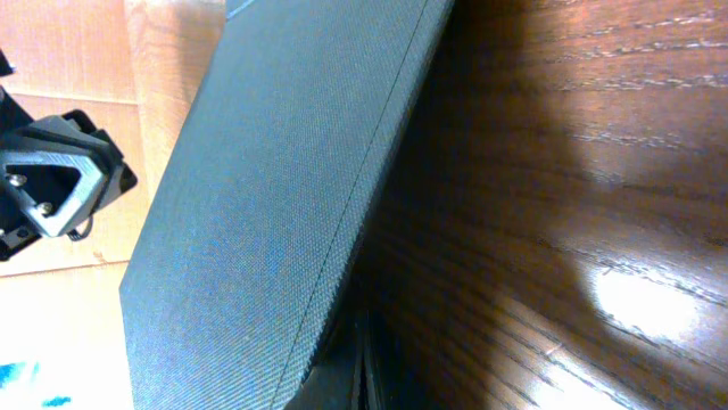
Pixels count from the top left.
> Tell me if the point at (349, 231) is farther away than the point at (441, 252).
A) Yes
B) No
B)
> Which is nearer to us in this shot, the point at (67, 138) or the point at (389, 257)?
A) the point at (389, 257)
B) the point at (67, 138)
A)
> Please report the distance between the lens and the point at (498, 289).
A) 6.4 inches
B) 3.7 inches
B)
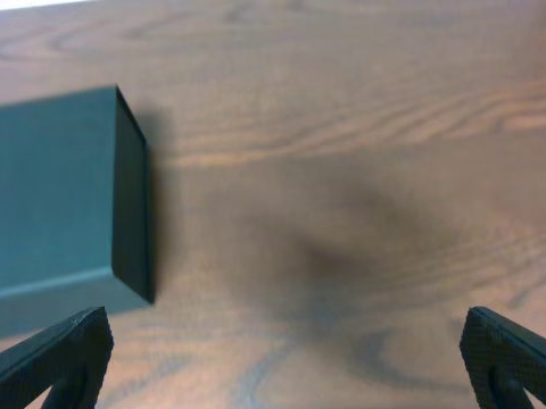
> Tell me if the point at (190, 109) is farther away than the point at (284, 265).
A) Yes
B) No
A)
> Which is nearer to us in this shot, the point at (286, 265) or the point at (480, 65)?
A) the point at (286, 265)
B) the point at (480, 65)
A)
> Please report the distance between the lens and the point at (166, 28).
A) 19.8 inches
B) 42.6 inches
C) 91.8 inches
A)
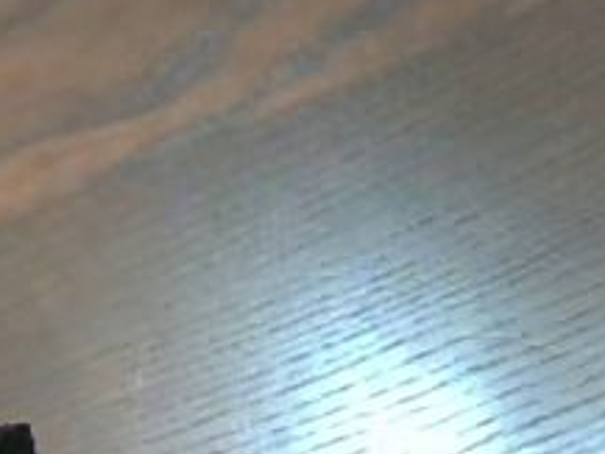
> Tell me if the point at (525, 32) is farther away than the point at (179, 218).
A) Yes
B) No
B)
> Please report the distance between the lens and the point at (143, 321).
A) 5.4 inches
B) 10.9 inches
B)
